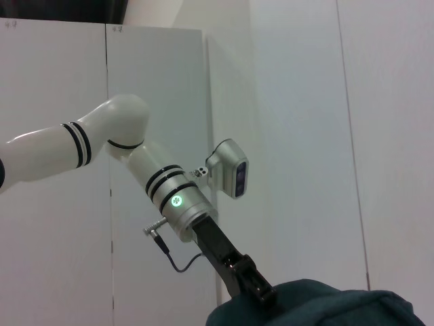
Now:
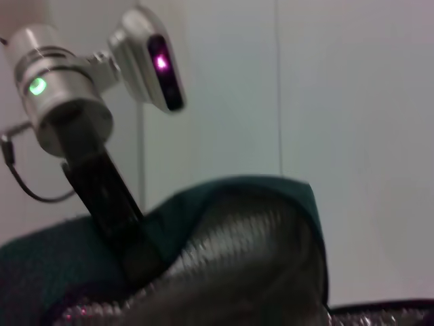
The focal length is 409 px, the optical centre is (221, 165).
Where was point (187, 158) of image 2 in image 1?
[263, 214]
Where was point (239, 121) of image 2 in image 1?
[315, 179]
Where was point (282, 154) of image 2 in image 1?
[361, 211]
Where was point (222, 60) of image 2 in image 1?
[295, 122]
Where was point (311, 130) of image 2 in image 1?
[390, 188]
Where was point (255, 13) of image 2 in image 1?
[327, 81]
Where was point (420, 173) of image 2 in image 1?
out of view
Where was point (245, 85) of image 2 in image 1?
[320, 146]
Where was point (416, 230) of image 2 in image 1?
out of view
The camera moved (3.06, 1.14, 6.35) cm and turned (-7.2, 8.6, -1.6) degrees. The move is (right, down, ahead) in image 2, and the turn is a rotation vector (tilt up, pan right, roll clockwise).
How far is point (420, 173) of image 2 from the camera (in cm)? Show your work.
Same point in image 1: out of view, so can't triangulate
Depth by eye ≈ 48.8 cm
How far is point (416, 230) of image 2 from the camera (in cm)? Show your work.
Same point in image 1: out of view, so can't triangulate
Depth by eye ≈ 49.8 cm
